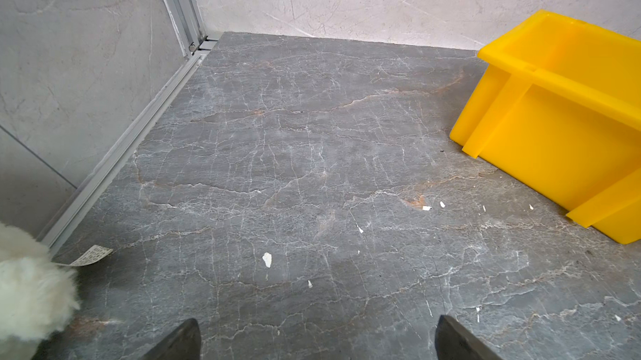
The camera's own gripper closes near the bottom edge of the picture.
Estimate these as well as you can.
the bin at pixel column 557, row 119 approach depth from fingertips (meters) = 0.11
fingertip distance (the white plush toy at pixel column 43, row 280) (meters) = 0.12
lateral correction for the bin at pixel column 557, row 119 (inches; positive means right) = 7
